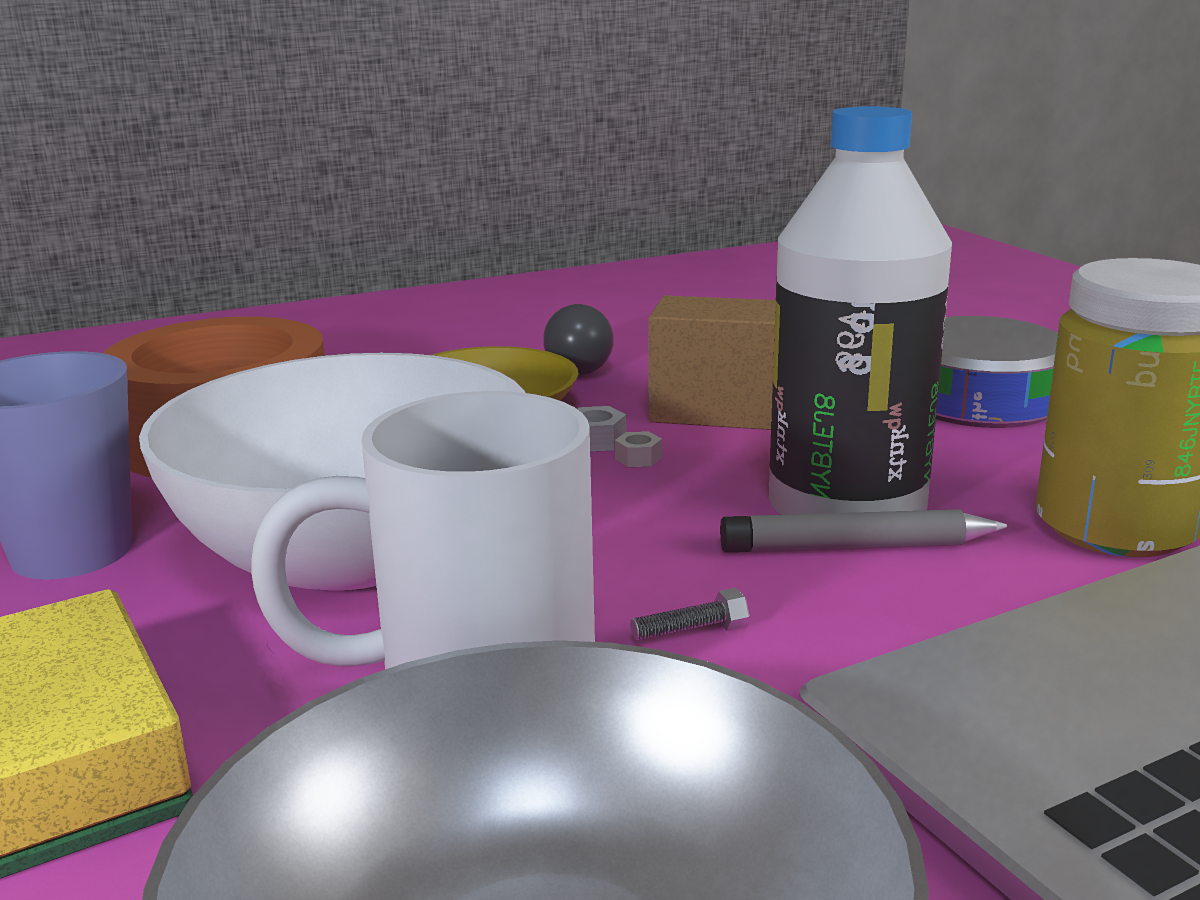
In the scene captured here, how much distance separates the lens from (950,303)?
0.81 metres

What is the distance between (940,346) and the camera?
0.49m

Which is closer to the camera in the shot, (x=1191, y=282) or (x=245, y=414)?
(x=1191, y=282)

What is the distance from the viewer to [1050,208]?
6.165 feet

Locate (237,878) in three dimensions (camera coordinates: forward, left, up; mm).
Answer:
(287, 85, -101)

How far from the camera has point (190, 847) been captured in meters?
0.28

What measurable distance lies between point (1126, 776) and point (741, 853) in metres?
0.11

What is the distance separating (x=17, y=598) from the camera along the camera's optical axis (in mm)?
469

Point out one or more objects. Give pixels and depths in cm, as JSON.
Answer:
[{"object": "bolt", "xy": [695, 616], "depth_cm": 43.0}, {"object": "bottle", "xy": [858, 329], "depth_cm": 47.1}]

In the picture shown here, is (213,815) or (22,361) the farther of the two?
(22,361)

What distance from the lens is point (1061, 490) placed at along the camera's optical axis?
19.10 inches

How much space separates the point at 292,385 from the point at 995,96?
150.0 cm

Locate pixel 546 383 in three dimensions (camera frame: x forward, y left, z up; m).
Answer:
(0.655, 0.029, 0.036)

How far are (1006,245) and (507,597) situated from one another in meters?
0.72

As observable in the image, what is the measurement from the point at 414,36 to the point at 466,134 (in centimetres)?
8.1

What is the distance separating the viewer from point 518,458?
40.4cm

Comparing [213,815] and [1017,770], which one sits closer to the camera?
[213,815]

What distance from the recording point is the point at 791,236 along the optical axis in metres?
0.48
